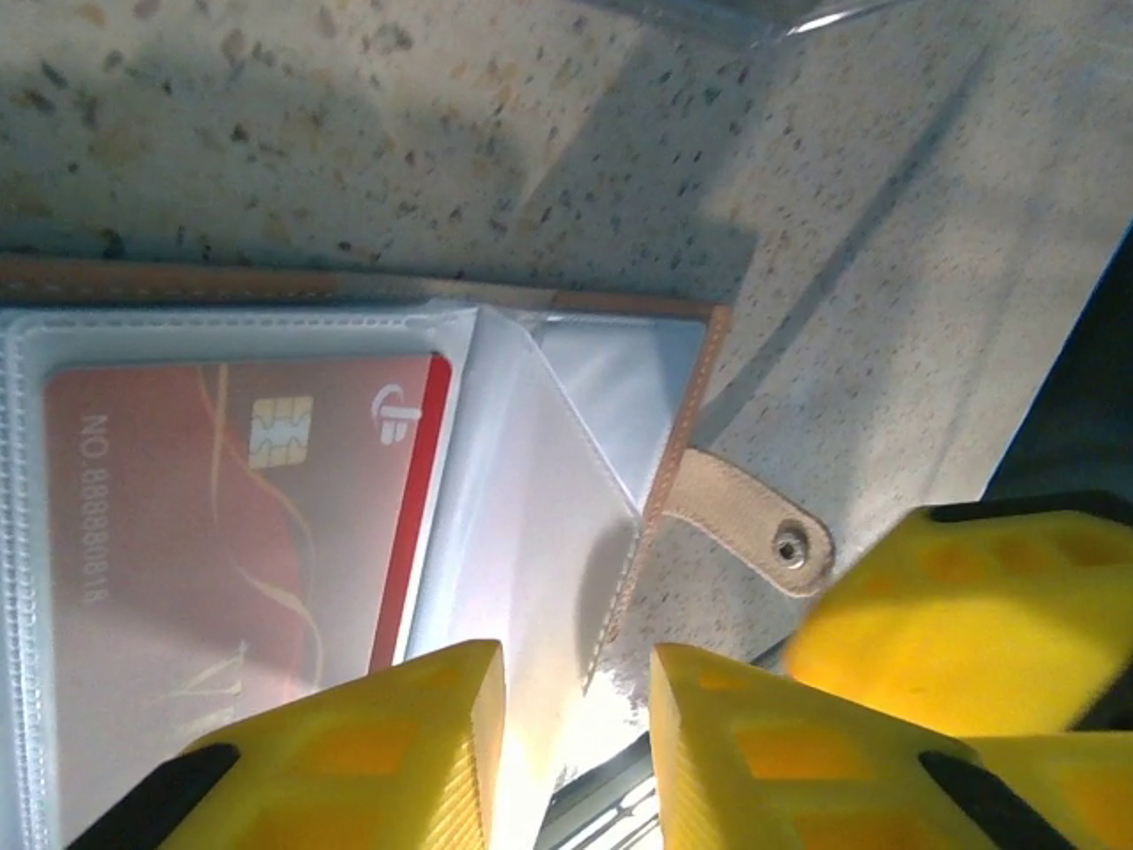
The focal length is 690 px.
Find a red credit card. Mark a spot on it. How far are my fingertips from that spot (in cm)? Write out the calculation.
Where the fingertips would meet: at (575, 677), depth: about 9.3 cm
Red credit card: at (238, 509), depth: about 9.7 cm
Ahead = object depth - fingertip depth = 9.7 - 9.3 = 0.4 cm
Right of the fingertips: about -4.8 cm
Down from the fingertips: about -2.2 cm
Distance = sqrt(ahead^2 + right^2 + down^2) = sqrt(0.4^2 + (-4.8)^2 + (-2.2)^2) = 5.3 cm
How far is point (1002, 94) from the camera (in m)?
0.23
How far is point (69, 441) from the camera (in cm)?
7.9
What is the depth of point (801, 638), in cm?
11.5
